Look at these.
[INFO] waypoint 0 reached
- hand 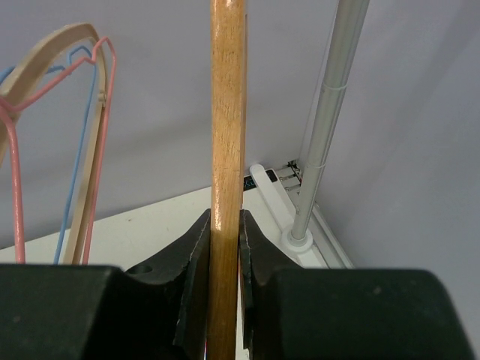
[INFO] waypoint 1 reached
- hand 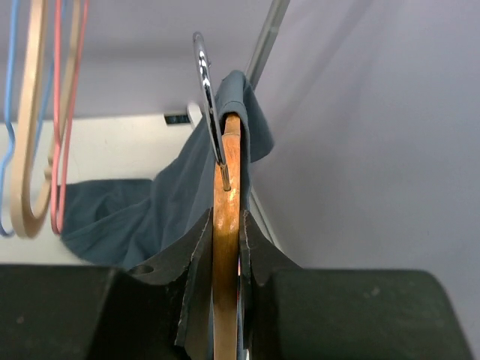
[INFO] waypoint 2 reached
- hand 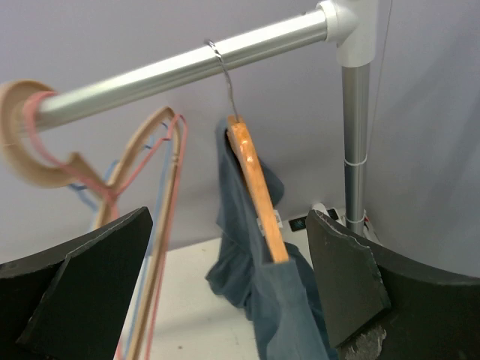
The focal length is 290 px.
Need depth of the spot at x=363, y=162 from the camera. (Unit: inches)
11.4 inches
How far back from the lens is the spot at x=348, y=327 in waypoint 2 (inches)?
3.7 inches
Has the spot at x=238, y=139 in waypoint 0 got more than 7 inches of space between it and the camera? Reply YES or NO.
NO
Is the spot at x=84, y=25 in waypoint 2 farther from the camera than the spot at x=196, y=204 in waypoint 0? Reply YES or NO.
NO
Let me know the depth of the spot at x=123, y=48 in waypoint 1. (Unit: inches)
21.4 inches
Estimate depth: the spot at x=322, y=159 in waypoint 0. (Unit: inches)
13.0 inches
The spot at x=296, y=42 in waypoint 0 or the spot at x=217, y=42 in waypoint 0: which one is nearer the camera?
the spot at x=217, y=42 in waypoint 0
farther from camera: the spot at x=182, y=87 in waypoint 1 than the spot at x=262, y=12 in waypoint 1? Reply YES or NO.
YES
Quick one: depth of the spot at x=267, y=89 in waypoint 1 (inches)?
24.7 inches
